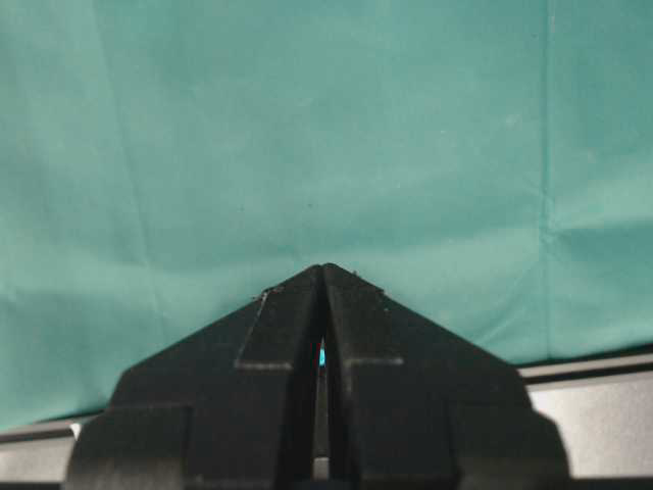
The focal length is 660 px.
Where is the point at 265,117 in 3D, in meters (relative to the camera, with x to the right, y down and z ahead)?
(-0.031, -0.075, 0.364)

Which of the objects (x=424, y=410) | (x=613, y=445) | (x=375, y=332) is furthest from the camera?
(x=613, y=445)

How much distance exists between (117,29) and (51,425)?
24.4 cm

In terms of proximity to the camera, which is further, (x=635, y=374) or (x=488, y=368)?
(x=635, y=374)

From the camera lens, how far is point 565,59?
36.3 cm

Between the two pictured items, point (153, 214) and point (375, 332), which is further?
point (153, 214)

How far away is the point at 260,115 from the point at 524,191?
0.159 metres

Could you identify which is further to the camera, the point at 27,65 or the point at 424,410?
the point at 27,65

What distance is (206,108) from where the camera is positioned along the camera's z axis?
1.182 ft

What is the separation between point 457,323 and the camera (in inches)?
16.30

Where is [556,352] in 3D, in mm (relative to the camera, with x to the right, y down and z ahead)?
(150, 62, 424)

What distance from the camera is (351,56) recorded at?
356 millimetres

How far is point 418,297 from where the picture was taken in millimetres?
406

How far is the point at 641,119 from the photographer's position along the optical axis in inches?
14.85

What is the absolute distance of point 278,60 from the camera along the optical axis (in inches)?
13.94

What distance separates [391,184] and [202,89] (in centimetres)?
11.7

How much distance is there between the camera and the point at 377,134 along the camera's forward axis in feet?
1.217

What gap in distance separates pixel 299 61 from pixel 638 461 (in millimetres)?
359

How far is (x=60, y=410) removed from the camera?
0.416 meters

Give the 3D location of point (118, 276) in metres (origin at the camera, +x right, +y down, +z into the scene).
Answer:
(-0.119, 0.012, 0.390)

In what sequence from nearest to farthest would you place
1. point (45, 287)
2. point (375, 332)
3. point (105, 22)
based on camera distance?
point (375, 332) < point (105, 22) < point (45, 287)

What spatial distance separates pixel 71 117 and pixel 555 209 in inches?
11.00

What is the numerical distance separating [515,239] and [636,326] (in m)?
0.102
